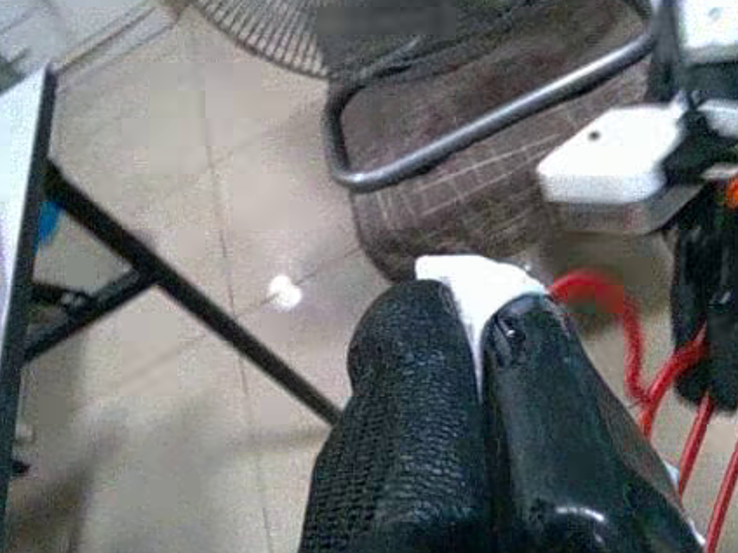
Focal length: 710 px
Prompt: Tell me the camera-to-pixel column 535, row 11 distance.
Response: 841 mm

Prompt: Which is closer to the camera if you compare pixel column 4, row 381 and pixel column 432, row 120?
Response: pixel column 4, row 381

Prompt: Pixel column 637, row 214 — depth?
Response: 230 mm

